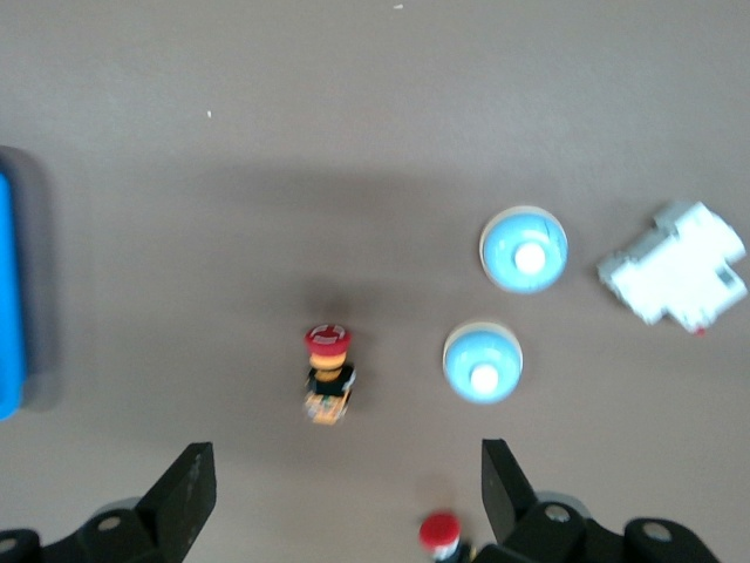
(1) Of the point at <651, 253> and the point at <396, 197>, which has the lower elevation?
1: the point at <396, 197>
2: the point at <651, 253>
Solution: 1
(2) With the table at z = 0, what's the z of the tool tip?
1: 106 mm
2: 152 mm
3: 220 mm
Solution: 3
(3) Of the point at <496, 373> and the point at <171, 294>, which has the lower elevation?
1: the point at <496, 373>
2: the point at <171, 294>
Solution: 2
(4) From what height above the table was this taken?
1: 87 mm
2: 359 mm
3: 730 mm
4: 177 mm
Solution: 2
